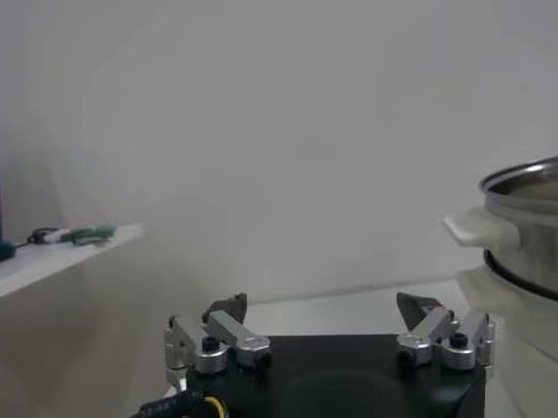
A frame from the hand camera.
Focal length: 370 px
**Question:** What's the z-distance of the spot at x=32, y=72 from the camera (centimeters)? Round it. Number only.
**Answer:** 72

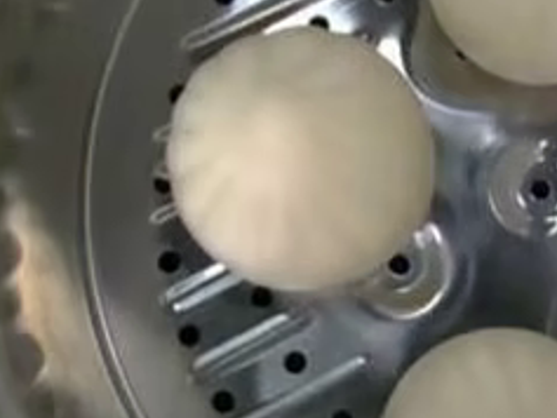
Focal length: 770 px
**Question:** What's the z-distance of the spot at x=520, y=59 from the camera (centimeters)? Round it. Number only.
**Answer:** 22

